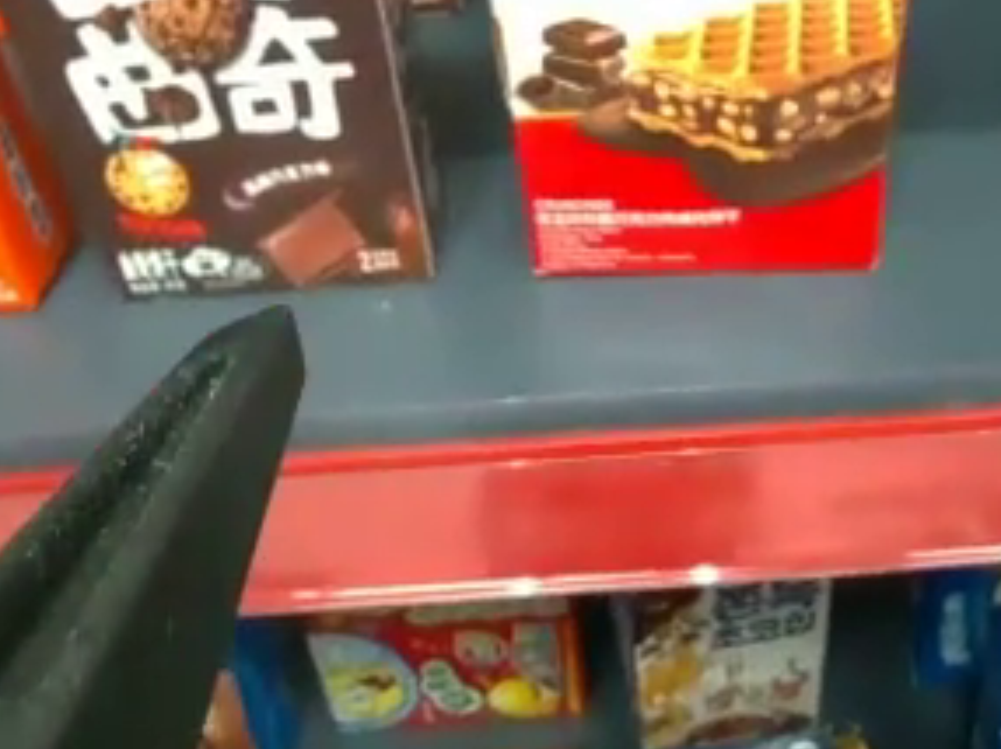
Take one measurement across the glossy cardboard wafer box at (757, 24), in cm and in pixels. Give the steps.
Real size ≈ 9.6 cm
Edges: (495, 24), (904, 24)
Size in the image = 904 - 495 = 409 px
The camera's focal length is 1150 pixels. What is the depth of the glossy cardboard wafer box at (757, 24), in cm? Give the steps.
Distance = focal length × real size / size in the image = 1150 × 9.6 / 409 = 27.0 cm
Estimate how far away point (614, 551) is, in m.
0.287
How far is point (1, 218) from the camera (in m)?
0.302
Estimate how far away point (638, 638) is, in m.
0.591
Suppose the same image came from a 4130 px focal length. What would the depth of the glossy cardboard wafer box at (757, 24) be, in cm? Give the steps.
Distance = focal length × real size / size in the image = 4130 × 9.6 / 409 = 96.9 cm
